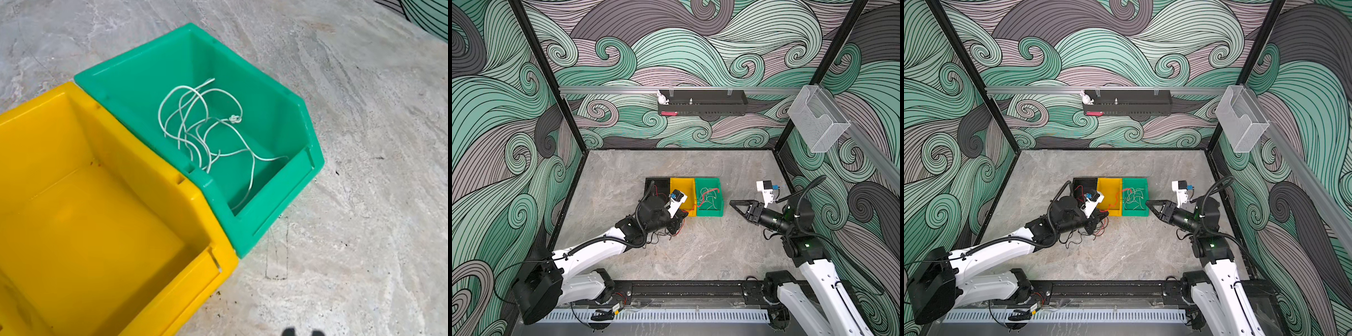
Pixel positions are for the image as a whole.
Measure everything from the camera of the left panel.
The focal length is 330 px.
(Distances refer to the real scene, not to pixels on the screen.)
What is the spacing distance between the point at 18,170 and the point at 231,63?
18.5cm

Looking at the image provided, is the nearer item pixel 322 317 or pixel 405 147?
pixel 322 317

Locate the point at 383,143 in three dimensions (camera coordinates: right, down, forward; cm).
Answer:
(18.9, -2.7, 35.7)

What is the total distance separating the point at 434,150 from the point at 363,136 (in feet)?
0.30

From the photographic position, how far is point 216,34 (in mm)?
460

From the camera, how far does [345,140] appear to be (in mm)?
359

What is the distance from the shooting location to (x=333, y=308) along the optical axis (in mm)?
261

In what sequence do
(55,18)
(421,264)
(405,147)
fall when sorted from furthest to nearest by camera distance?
(55,18) → (405,147) → (421,264)

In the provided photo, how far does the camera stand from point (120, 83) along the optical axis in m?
0.31

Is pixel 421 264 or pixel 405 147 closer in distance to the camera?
pixel 421 264

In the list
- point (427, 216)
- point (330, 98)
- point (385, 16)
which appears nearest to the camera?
point (427, 216)

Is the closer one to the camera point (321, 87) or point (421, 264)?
point (421, 264)

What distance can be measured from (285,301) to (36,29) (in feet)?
1.35

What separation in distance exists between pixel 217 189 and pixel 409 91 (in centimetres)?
33.1

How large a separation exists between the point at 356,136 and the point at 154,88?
0.733ft

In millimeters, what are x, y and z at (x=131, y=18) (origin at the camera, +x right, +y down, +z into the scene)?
(-116, -185, 468)

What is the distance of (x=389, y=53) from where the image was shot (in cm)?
45.5

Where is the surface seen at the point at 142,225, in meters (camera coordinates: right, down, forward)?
(-0.064, 0.045, 0.302)

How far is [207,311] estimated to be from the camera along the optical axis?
26.5cm

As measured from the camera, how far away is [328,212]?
12.17 inches

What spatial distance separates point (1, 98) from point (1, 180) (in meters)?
0.14

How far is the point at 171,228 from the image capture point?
29.6 centimetres

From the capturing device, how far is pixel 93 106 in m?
0.27
